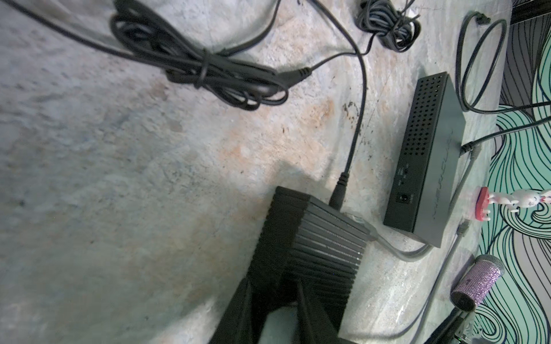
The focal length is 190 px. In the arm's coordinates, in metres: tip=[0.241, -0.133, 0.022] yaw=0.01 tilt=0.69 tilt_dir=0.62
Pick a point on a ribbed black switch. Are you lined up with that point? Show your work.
Ribbed black switch: pixel (325, 247)
Spot straight below the gripper: (269, 288)
Gap right in the image: about 0.033 m
Gap up in the image: about 0.014 m
Image right, in the arm's axes = (cos(yaw), sin(yaw)) = (cos(0.01), sin(0.01)) = (1.000, 0.010)
Image up, in the arm's axes = (-sin(yaw), cos(yaw)) = (-0.010, 1.000)
Move = gap right * image right + gap up * image up = 0.033 * (1.000, 0.010) + 0.014 * (-0.010, 1.000) = (0.033, 0.014) m
New position = tip + move = (0.241, -0.133) + (0.033, 0.014) = (0.274, -0.119) m
Length of the move = sqrt(0.033^2 + 0.014^2) = 0.036 m
Lined up (within 0.02 m)? 0.036 >= 0.02, so no
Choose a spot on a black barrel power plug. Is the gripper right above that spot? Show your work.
Black barrel power plug: pixel (338, 193)
Spot straight below the gripper: (269, 288)
Gap right in the image: about 0.052 m
Gap up in the image: about 0.038 m
Image right, in the arm's axes = (cos(yaw), sin(yaw)) = (cos(0.01), sin(0.01)) = (1.000, 0.010)
Image up, in the arm's axes = (-sin(yaw), cos(yaw)) = (-0.010, 1.000)
Move = gap right * image right + gap up * image up = 0.052 * (1.000, 0.010) + 0.038 * (-0.010, 1.000) = (0.052, 0.039) m
New position = tip + move = (0.241, -0.133) + (0.052, 0.039) = (0.293, -0.094) m
Length of the move = sqrt(0.052^2 + 0.039^2) = 0.065 m
Lined up (within 0.02 m)? 0.065 >= 0.02, so no
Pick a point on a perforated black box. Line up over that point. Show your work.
Perforated black box: pixel (432, 142)
Spot straight below the gripper: (269, 288)
Gap right in the image: about 0.188 m
Gap up in the image: about 0.073 m
Image right, in the arm's axes = (cos(yaw), sin(yaw)) = (cos(0.01), sin(0.01)) = (1.000, 0.010)
Image up, in the arm's axes = (-sin(yaw), cos(yaw)) = (-0.010, 1.000)
Move = gap right * image right + gap up * image up = 0.188 * (1.000, 0.010) + 0.073 * (-0.010, 1.000) = (0.187, 0.075) m
New position = tip + move = (0.241, -0.133) + (0.187, 0.075) = (0.428, -0.058) m
Length of the move = sqrt(0.187^2 + 0.075^2) = 0.201 m
Lined up to begin with (within 0.02 m)? 0.201 >= 0.02, so no
